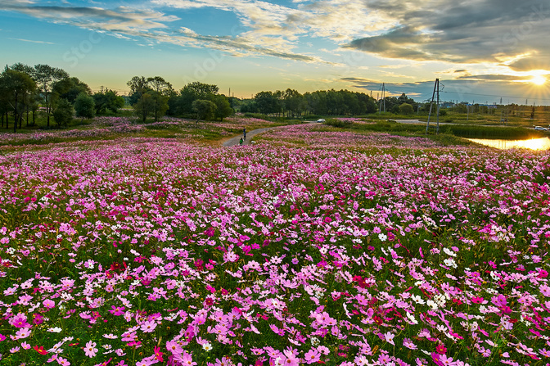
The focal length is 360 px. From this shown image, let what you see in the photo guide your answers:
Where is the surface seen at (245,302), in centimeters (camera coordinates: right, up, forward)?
(-33, -136, 392)

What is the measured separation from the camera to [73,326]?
12.5 ft

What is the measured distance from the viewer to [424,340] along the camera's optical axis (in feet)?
11.8

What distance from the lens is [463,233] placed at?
7.49 meters

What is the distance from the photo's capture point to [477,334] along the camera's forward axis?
3.69m

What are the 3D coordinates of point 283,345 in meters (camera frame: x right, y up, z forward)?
(0.09, -1.64, 3.47)

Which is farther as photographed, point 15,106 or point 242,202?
point 15,106

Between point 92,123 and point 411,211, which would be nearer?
point 411,211

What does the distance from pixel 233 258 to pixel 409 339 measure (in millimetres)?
2649

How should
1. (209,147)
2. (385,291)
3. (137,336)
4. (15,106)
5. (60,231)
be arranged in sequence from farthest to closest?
(15,106), (209,147), (60,231), (385,291), (137,336)

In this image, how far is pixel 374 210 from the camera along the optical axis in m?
8.32

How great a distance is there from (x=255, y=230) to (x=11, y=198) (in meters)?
7.59

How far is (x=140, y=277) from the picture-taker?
5207mm

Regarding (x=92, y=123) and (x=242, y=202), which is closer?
(x=242, y=202)

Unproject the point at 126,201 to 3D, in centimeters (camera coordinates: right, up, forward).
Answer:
(-407, -52, 975)

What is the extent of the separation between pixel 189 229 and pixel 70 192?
231 inches

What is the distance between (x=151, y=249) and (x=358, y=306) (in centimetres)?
403

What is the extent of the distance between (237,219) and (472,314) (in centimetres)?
488

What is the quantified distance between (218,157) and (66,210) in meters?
11.0

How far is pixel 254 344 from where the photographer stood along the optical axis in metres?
3.51

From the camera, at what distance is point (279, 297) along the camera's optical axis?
13.3 feet

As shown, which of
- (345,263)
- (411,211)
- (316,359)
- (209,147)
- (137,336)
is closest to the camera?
(316,359)

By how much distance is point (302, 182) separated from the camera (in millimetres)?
11641
